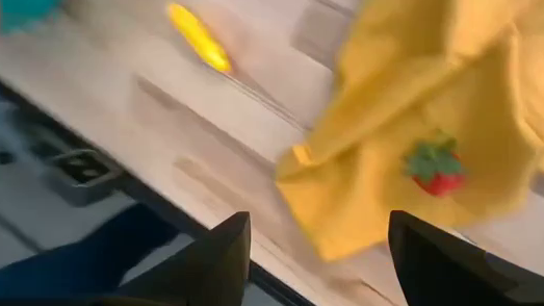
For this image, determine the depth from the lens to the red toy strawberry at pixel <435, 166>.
Roughly 0.216 m
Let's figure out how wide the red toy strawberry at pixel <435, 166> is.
Roughly 0.031 m
